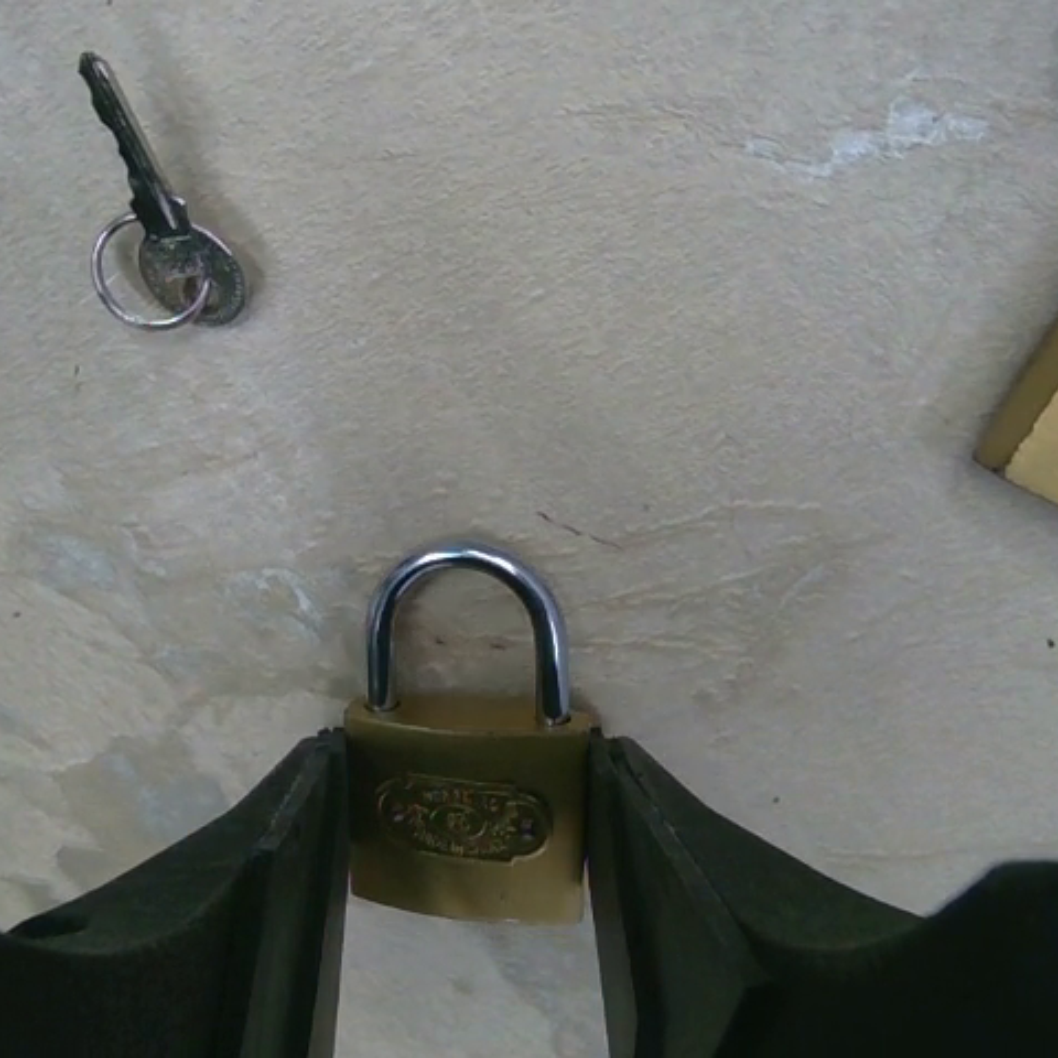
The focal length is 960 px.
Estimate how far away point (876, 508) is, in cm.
14.1
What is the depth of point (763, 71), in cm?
11.9
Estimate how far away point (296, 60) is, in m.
0.118
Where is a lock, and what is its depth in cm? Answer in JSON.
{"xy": [466, 761], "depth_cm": 13.9}
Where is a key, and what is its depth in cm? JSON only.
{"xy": [192, 276], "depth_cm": 12.7}
